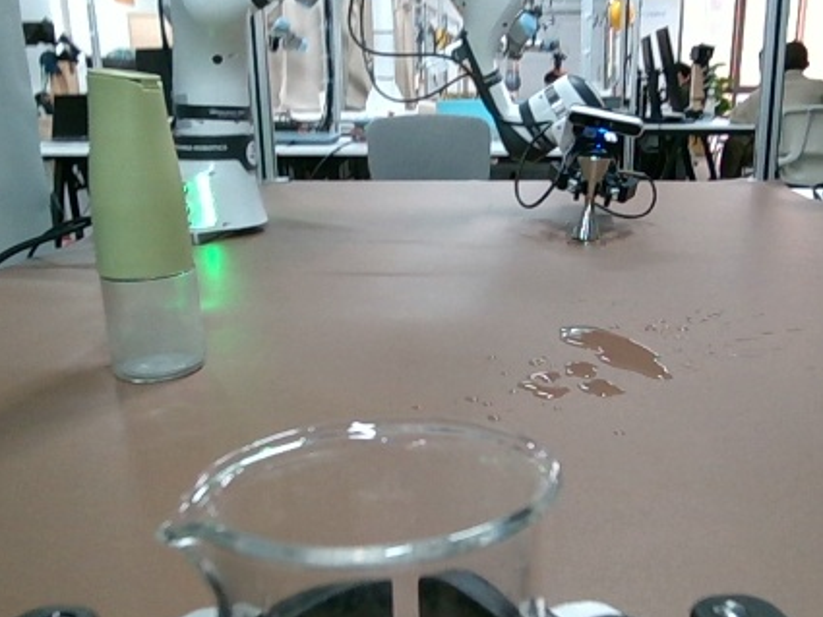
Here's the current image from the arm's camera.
The maximum extent of the bottle at (x=144, y=260) is roughly 233 mm.
The distance separating the cup at (x=365, y=550) and the jigger at (x=593, y=163) is roughly 1031 mm.
Width-wise, the bottle at (x=144, y=260) comes in at 64 mm.
Depth comparison of the bottle at (x=144, y=260) and the cup at (x=365, y=550): the farther is the bottle.
